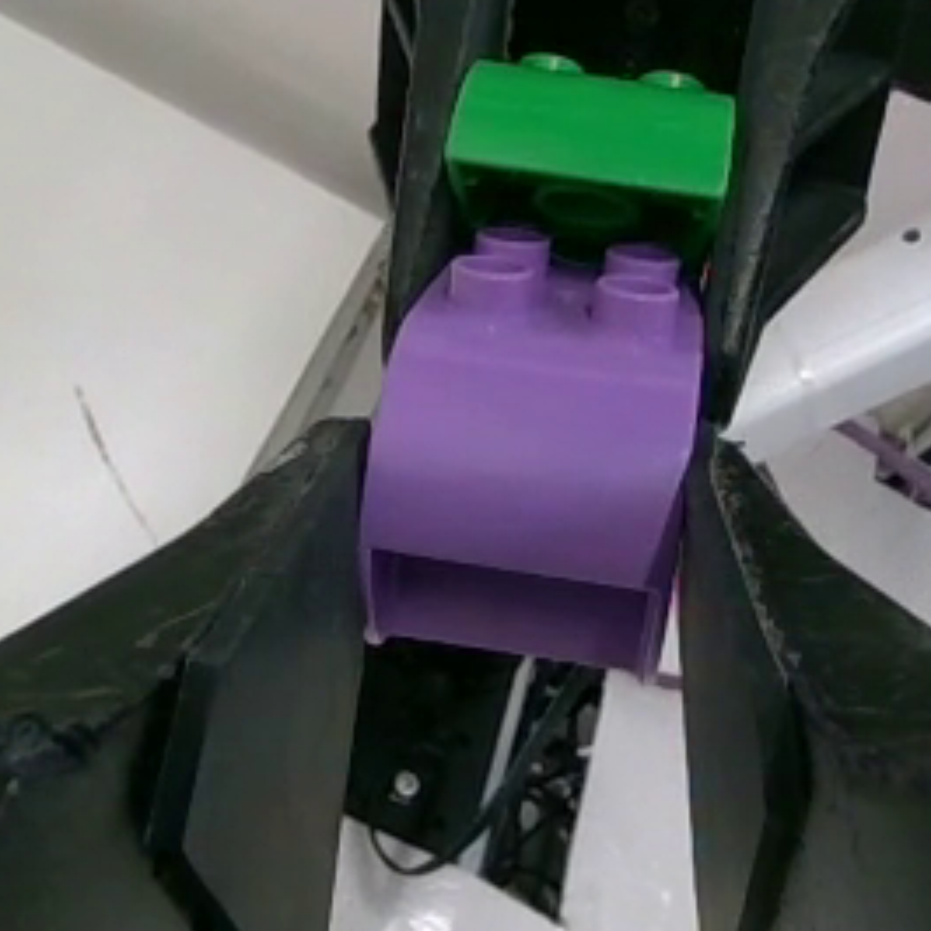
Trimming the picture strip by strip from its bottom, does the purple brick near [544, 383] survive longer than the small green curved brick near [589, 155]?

No

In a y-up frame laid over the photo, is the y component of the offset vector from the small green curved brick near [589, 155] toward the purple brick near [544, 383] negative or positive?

Negative

